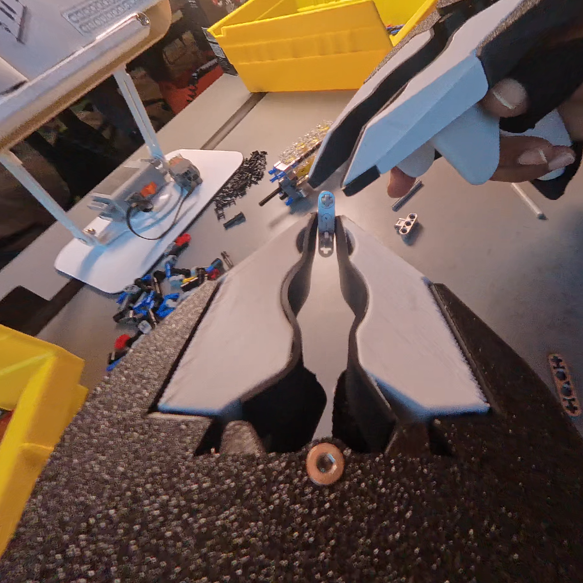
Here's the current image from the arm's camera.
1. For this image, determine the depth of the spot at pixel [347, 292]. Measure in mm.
109 millimetres.
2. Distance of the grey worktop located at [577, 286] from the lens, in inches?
7.2 inches.
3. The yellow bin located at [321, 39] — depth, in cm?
37.4 centimetres.
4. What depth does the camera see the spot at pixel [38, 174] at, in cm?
285.0 centimetres.
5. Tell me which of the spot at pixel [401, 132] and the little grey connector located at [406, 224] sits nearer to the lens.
The spot at pixel [401, 132].
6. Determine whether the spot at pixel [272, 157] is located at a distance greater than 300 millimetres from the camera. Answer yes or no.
Yes.
